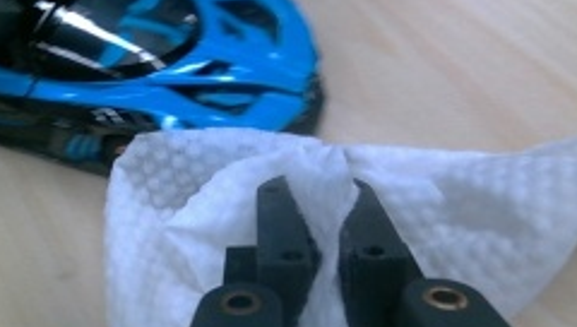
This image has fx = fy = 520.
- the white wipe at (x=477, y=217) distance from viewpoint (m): 0.094
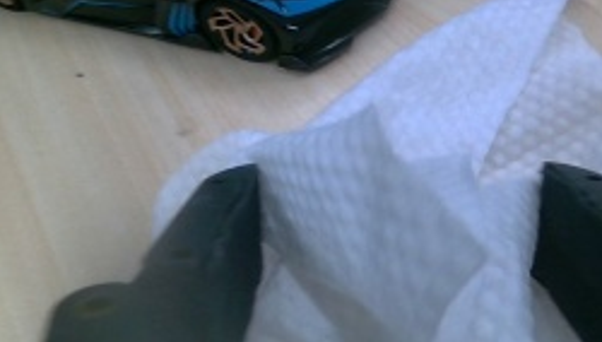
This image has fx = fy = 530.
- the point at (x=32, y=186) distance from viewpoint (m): 0.143
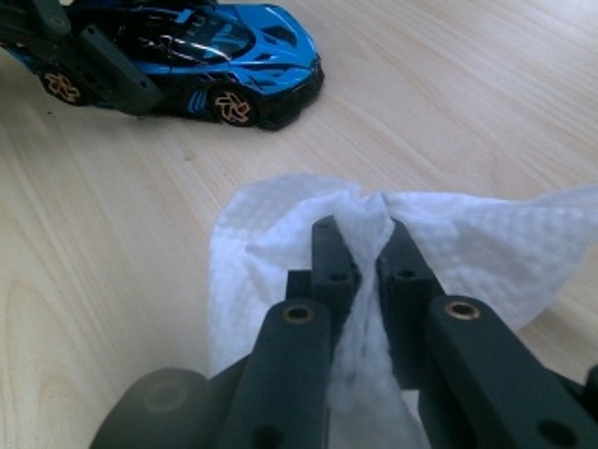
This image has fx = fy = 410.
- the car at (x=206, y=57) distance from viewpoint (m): 0.187
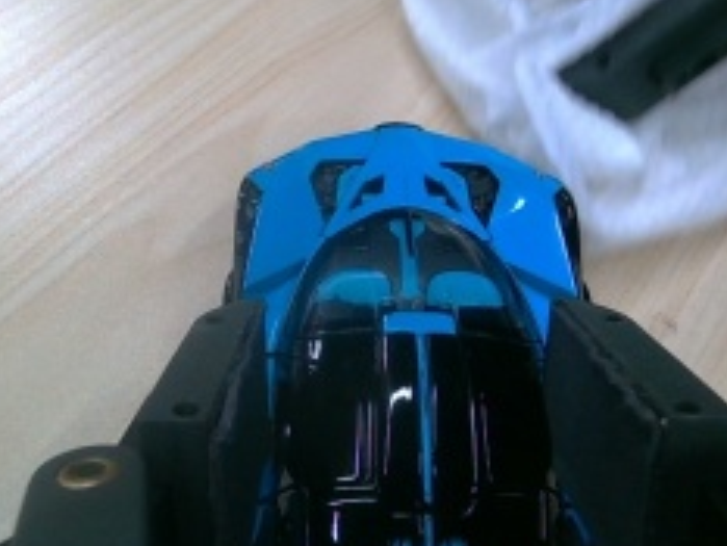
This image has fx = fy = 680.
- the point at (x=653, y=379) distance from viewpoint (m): 0.071
